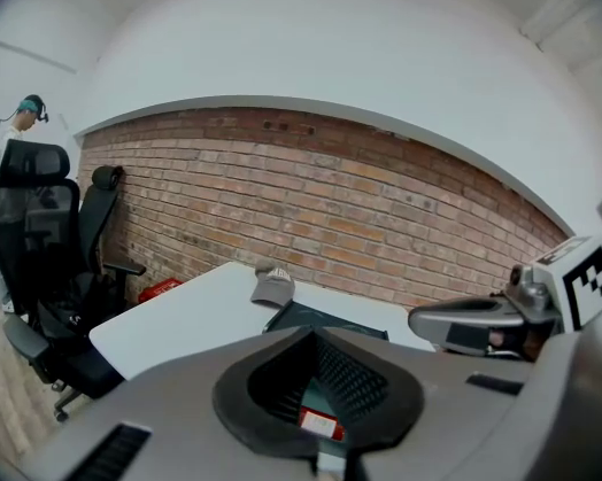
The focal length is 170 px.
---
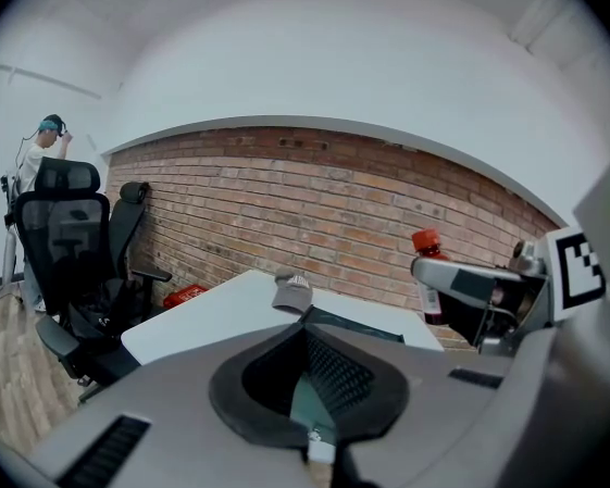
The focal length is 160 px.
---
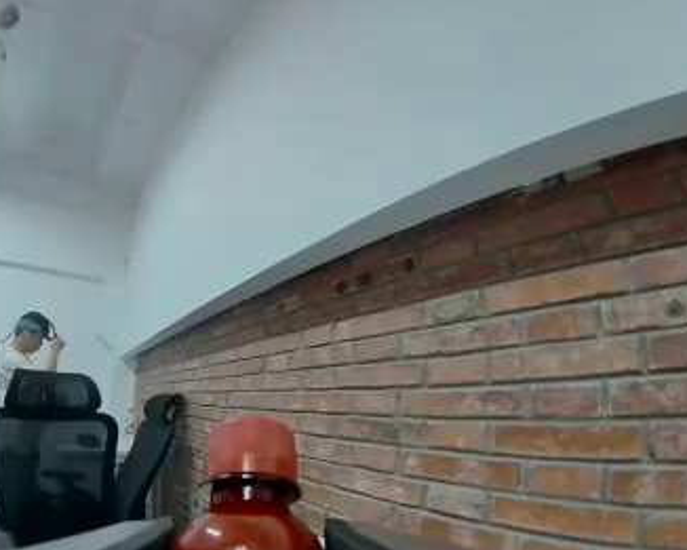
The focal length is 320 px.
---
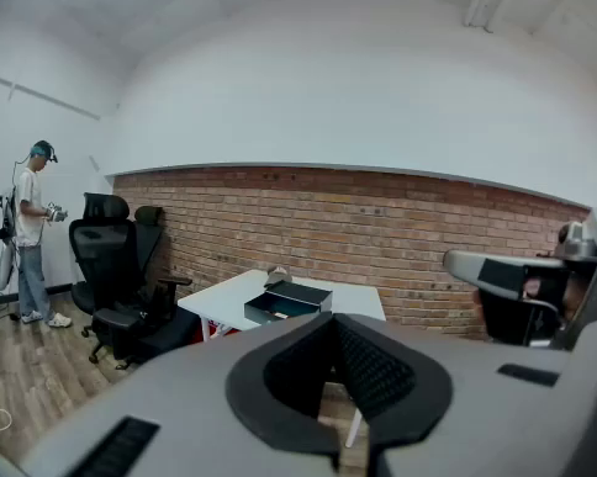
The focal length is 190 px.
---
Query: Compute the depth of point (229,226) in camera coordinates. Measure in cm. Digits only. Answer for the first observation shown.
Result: 75.4
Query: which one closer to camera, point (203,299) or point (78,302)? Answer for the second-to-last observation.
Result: point (203,299)
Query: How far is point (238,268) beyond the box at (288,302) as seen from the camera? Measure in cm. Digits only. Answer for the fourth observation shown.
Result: 59.5
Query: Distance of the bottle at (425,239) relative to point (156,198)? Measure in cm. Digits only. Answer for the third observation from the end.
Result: 144.8
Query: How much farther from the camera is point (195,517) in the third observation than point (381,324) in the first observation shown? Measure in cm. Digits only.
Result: 47.9
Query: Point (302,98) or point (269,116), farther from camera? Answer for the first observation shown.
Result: point (269,116)
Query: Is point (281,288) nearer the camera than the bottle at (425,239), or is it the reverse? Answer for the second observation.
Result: bottle at (425,239)
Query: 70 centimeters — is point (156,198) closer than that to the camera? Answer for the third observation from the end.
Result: nope
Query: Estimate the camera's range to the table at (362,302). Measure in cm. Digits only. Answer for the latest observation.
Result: 83.9
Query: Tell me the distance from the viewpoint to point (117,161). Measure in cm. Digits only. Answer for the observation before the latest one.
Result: 246.1
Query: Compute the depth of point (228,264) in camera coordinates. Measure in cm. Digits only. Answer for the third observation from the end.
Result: 81.5
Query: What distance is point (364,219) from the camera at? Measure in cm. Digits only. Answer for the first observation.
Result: 65.5
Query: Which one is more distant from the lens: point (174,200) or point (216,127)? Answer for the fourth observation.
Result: point (174,200)
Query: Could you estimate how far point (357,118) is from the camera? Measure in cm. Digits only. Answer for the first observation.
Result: 54.6
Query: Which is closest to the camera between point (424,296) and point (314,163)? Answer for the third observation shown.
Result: point (424,296)
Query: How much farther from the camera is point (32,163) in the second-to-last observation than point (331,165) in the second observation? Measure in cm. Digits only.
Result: 150.9
